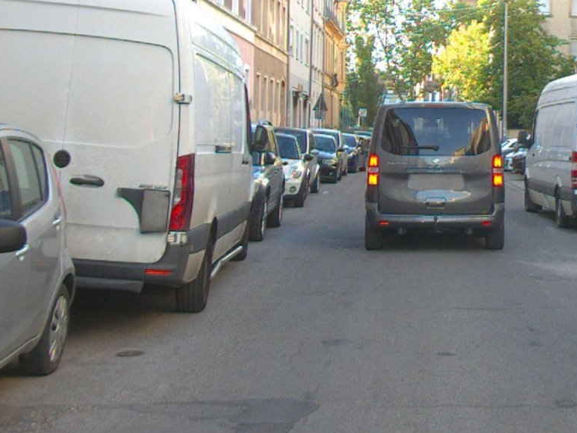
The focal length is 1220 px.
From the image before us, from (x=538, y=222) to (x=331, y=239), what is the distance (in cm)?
496

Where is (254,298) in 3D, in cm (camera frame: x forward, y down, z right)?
(1178, 73, -31)

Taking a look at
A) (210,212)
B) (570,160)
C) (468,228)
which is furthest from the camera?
(570,160)

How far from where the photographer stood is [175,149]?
31.1 feet

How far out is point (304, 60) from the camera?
6580cm

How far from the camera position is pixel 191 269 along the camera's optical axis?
32.0 ft

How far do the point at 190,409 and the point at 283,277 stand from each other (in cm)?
606

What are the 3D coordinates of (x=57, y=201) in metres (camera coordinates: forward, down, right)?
(8.50, -0.10, -1.53)

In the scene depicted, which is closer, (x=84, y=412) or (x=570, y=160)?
(x=84, y=412)

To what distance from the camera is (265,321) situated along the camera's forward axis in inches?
411

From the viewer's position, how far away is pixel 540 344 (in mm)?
9077

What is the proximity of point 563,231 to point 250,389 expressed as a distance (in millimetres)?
12507

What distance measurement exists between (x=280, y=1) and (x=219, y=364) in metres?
46.2

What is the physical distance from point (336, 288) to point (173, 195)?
3.15m

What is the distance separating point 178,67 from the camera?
31.4 feet

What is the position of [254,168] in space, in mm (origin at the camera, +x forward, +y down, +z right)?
(15079, -557, -407)

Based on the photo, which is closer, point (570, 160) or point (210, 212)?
point (210, 212)

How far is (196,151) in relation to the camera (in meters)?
9.66

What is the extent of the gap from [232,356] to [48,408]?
1679mm

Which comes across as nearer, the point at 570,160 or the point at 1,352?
the point at 1,352

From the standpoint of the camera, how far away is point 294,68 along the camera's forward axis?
201 feet

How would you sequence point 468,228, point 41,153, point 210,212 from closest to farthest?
point 41,153 → point 210,212 → point 468,228

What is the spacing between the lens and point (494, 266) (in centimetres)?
1396
